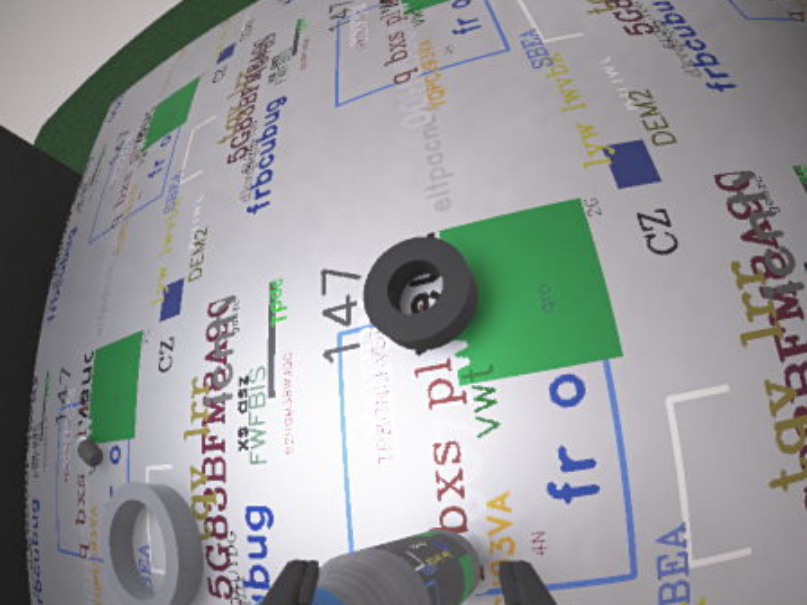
<question>teleop check: sideways distance from claw to the roll of tape at <402, 274>?</question>
<answer>left: 0.4 centimeters</answer>
<question>Could you tell me the side and height adjustment to line the gripper up with the point at <321, 225>?</question>
<answer>left: 6.2 centimeters, then up: 8.9 centimeters</answer>
<question>Q: lateral offset of the plug from the end effector's fingertips.</question>
<answer>left: 28.2 centimeters</answer>
